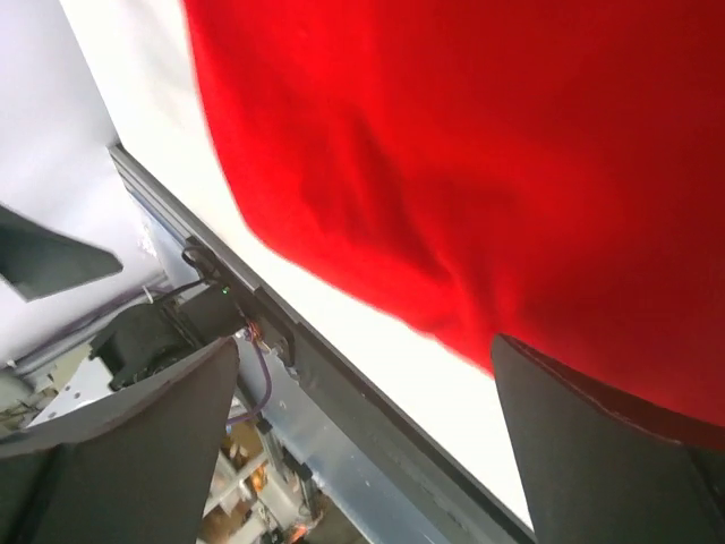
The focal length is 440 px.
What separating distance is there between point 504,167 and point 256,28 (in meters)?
0.130

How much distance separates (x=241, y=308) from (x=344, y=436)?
191mm

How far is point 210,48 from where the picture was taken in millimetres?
216

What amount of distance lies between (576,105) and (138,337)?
1.398ft

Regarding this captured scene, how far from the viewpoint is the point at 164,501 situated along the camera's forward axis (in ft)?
0.322

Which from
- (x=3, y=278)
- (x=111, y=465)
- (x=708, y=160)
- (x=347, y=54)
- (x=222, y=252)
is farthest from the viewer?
(x=222, y=252)

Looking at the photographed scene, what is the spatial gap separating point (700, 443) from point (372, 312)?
9.78 inches

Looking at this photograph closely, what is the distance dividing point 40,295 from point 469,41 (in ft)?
0.934

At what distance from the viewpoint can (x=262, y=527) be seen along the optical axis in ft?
3.311

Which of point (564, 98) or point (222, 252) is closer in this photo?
point (564, 98)

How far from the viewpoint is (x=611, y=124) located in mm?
118

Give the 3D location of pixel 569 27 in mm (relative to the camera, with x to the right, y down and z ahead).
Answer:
(53, -66, 112)

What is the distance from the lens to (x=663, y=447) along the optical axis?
0.064 metres

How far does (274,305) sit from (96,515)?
0.371 m

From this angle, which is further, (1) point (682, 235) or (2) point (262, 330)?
(2) point (262, 330)

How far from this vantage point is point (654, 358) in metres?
0.152

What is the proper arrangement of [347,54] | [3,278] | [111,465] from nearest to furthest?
1. [111,465]
2. [347,54]
3. [3,278]

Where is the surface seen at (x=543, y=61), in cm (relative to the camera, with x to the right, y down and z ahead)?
(5.0, -6.2, 12.1)

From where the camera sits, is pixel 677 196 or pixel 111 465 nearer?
pixel 111 465

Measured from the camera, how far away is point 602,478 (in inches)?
3.26

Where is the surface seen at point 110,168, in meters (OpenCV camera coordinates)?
(-0.385, -0.175, 0.662)

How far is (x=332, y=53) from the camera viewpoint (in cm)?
17.5

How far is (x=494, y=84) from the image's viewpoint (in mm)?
135
